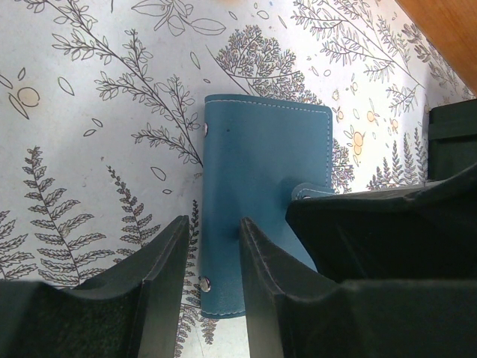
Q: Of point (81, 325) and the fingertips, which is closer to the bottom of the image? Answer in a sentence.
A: Point (81, 325) is closer to the bottom edge than the fingertips.
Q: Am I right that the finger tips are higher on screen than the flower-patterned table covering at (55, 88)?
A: No.
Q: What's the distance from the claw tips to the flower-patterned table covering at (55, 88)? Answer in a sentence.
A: Distance from the claw tips to the flower-patterned table covering at (55, 88) is estimated at 87 mm.
